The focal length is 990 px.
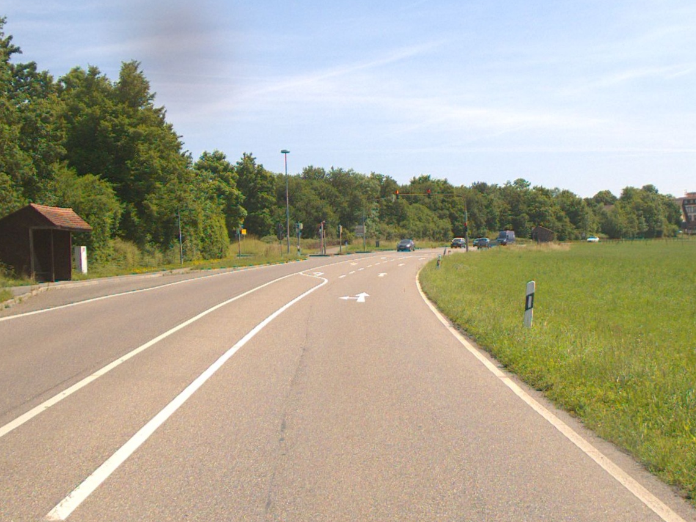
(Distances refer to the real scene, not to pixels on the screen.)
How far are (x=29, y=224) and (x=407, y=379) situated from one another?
32320 mm

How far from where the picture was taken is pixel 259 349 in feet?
47.0

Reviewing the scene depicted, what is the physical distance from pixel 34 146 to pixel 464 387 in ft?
136

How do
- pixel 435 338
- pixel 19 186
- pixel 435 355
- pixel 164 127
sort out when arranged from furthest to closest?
pixel 164 127
pixel 19 186
pixel 435 338
pixel 435 355

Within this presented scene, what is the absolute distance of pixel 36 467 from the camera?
21.9ft

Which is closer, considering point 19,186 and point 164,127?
point 19,186

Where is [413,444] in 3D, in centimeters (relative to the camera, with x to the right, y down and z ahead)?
(50, 133, 753)

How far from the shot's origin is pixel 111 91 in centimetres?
6206

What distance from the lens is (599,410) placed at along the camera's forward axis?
8.87 m

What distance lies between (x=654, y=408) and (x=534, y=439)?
3.95 feet

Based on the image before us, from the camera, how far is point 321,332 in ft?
56.6

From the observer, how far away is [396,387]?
10646mm

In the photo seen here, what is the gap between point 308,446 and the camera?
7476mm

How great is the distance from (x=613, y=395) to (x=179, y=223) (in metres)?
61.9

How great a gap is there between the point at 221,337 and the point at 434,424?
8.52 m

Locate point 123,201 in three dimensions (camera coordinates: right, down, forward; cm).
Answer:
(-1394, -350, 6124)

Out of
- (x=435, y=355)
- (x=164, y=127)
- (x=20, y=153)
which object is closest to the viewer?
(x=435, y=355)

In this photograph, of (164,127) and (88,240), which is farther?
(164,127)

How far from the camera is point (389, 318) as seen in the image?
66.2 ft

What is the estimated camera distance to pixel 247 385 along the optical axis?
422 inches

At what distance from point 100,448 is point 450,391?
4.21 metres

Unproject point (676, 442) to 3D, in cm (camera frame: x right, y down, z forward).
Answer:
(234, 123, 702)

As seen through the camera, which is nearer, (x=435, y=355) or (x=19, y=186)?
(x=435, y=355)
